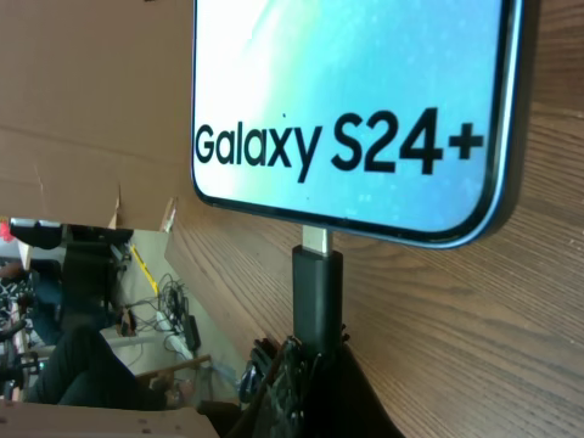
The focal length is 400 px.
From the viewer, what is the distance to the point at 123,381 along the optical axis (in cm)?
173.1

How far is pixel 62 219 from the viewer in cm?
76.4

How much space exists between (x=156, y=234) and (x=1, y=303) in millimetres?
1314

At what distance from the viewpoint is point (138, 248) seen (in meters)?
3.36

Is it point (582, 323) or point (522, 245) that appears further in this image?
point (522, 245)

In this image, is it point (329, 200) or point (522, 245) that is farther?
point (522, 245)

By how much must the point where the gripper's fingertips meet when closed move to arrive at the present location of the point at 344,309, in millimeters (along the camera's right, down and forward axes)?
(53, 70, 357)

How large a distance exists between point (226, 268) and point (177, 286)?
6.980 ft

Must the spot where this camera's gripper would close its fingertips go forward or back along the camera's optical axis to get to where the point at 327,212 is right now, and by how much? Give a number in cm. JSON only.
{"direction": "back", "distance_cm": 3.0}

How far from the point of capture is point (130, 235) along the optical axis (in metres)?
3.58

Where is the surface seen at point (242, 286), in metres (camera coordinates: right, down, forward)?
(-0.075, 0.105, 0.626)

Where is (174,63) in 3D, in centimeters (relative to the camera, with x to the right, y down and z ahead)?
(-21.9, -29.2, 75.9)

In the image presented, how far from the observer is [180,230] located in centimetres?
83.1

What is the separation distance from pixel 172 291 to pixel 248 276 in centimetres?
224.5

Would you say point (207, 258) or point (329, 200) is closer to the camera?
point (329, 200)

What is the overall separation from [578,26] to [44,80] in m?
0.74

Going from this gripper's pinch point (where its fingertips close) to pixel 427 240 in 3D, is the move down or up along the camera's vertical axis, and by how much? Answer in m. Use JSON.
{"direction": "up", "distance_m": 0.031}

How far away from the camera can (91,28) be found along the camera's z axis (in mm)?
675

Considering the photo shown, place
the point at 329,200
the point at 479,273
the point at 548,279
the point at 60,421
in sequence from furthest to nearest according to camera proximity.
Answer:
1. the point at 479,273
2. the point at 548,279
3. the point at 60,421
4. the point at 329,200

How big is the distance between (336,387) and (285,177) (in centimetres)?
3.9

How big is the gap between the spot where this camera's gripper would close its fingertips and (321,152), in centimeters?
5.4

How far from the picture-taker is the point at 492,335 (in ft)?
1.04

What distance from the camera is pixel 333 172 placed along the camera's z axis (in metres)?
0.06

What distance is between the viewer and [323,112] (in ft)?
0.22

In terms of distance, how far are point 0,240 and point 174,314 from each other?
1892 millimetres

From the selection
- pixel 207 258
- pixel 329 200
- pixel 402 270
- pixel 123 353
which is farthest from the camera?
pixel 123 353

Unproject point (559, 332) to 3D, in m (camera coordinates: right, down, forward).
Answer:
(0.200, 0.086, 0.278)
